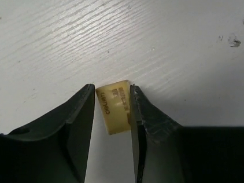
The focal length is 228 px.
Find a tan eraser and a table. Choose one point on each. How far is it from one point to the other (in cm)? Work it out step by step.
Tan eraser: at (117, 110), depth ≈ 15.1 cm
Table: at (199, 10), depth ≈ 15.3 cm
Gap across the image ≈ 8.7 cm
Depth gap = 15.3 - 15.1 = 0.2 cm
Straight-line distance = √(gap across the image² + depth gap²) = √(8.7² + 0.2²) = 8.7 cm
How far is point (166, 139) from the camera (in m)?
0.041
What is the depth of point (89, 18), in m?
0.162
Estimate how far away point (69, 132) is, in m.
0.080
